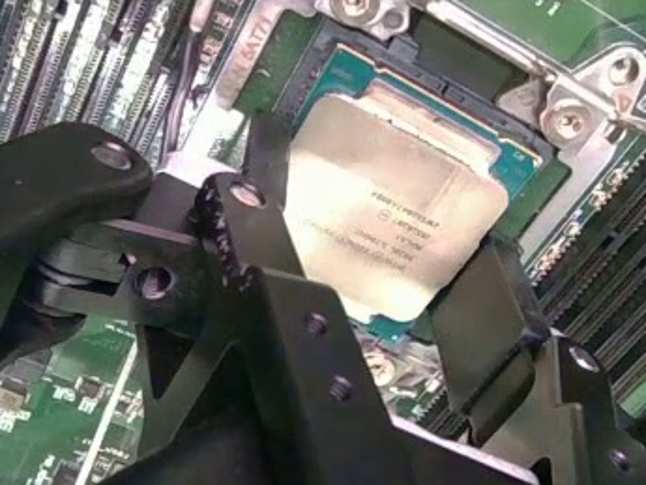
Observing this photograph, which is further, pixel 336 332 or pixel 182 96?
pixel 182 96

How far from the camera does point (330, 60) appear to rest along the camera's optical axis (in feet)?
0.443

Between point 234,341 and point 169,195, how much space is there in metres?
0.036

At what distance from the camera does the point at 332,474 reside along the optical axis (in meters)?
0.069

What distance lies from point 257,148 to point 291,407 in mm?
68

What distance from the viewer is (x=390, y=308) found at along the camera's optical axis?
158 millimetres

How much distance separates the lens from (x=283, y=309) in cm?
8.8

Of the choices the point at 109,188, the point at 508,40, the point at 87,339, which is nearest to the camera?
the point at 109,188

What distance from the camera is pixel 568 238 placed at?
0.159 metres

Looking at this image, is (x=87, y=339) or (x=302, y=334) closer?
(x=302, y=334)

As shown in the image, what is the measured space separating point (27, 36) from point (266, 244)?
0.221 ft

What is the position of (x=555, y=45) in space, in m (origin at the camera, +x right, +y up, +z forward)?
(0.043, 0.037, 0.138)

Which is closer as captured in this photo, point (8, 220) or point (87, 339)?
point (8, 220)

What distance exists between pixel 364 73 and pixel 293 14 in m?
0.017

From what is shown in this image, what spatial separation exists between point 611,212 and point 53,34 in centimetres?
11.7

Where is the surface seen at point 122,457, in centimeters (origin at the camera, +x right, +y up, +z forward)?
(-5.4, -5.8, 19.8)

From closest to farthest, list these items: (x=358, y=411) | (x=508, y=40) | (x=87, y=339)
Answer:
1. (x=358, y=411)
2. (x=508, y=40)
3. (x=87, y=339)

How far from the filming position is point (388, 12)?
13.2cm

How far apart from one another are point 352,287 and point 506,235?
35 millimetres

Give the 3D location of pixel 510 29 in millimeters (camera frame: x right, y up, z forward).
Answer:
(35, 39, 137)

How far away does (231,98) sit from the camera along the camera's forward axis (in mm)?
143

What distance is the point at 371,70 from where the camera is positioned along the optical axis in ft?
0.447

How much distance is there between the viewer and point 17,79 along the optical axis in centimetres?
14.1
